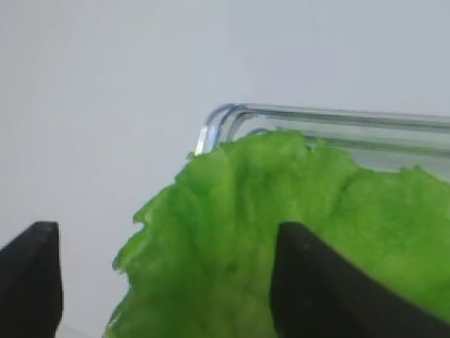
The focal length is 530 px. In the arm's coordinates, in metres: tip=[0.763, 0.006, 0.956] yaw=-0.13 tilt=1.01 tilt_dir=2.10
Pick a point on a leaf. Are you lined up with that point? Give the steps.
Leaf: pixel (239, 246)
Where the gripper would land, going straight down: (378, 299)
Error right in the picture ≈ -0.008 m
Error up in the picture ≈ 0.010 m
Picture right, in the arm's axes = (cos(yaw), sin(yaw)) = (cos(-0.13), sin(-0.13)) = (0.992, -0.130)
Picture up, in the arm's axes = (-sin(yaw), cos(yaw)) = (0.130, 0.992)
Move = error right × picture right + error up × picture up = -0.008 × (0.992, -0.130) + 0.010 × (0.130, 0.992) = (-0.007, 0.011) m
Goal = tip + move = (0.763, 0.006) + (-0.007, 0.011) = (0.756, 0.017) m
Distance to move = √((-0.007)² + 0.011²) = 0.013 m
Lined up (within 0.02 m)? 0.013 < 0.02, so yes
